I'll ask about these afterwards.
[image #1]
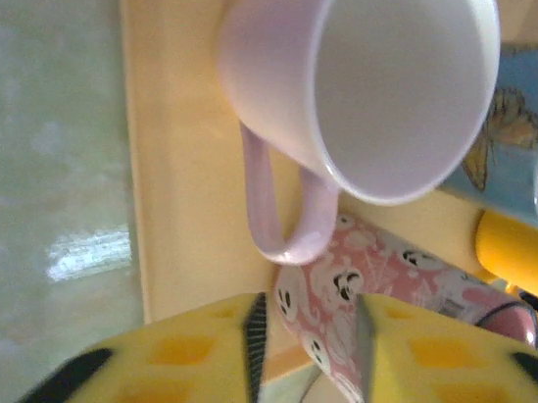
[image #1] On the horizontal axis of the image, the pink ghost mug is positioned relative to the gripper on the right.
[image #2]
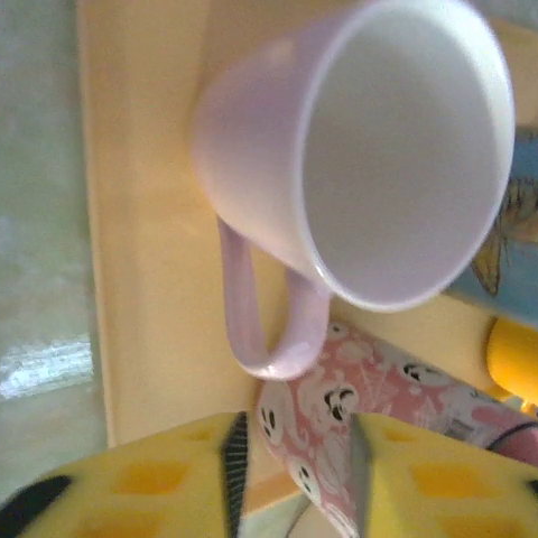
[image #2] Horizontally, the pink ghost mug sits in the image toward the right.
